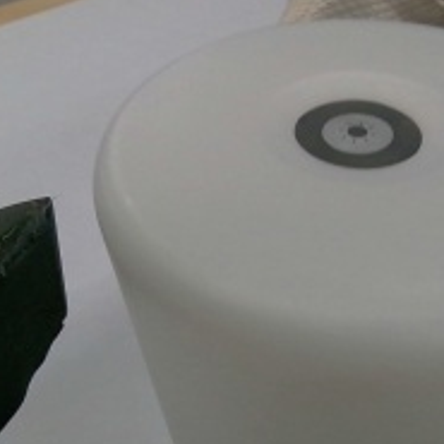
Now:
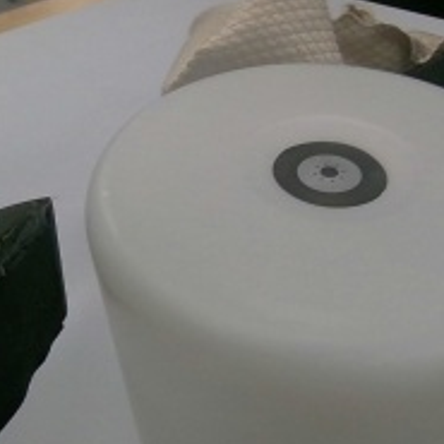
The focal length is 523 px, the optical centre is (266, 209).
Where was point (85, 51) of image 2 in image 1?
[175, 12]
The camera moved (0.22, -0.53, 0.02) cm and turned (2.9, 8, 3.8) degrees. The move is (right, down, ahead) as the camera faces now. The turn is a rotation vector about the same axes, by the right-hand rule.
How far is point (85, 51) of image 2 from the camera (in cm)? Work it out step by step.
In image 1: (175, 12)
Lens distortion: small
Corrected for the turn = (175, 12) rotated by (-2.9, -8, -3.8) degrees = (87, 44)
Shift in y = 44 - 51 = -7 px, too small to triangulate
Depth by eye: about 40.2 cm
